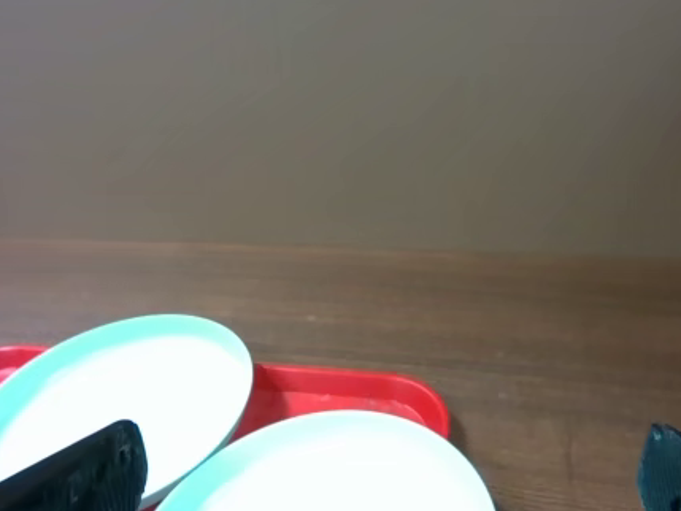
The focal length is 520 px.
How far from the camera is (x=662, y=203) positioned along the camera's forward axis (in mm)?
534

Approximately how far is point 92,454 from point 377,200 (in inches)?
21.58

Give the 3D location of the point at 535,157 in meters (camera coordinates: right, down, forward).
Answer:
(0.215, -0.108, 0.548)

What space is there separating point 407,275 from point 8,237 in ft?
1.86

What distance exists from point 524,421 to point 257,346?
0.765 feet

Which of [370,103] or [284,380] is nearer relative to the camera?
[284,380]

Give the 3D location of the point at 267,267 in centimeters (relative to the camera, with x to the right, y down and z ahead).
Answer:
(-8.3, 1.4, 61.6)

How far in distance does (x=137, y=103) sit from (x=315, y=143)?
22.0cm

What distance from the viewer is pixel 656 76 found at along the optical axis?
1.582ft

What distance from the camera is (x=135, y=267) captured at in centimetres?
64.1

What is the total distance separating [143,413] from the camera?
38.9cm

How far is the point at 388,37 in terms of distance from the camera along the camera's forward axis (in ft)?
1.75

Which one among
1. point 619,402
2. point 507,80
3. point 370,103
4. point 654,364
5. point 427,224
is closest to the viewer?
point 619,402

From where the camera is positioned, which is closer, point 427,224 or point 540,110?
point 540,110

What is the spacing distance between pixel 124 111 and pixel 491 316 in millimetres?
492

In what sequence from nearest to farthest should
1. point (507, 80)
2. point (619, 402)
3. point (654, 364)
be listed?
point (619, 402) → point (654, 364) → point (507, 80)

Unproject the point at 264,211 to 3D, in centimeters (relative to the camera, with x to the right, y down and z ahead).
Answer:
(-9.3, -5.5, 65.9)

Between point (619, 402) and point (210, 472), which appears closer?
point (210, 472)

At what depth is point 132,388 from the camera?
1.353ft

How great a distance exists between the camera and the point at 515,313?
0.48 m

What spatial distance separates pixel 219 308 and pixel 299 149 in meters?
0.21

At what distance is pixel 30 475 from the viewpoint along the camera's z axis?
0.242ft

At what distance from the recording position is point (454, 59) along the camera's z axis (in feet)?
1.72
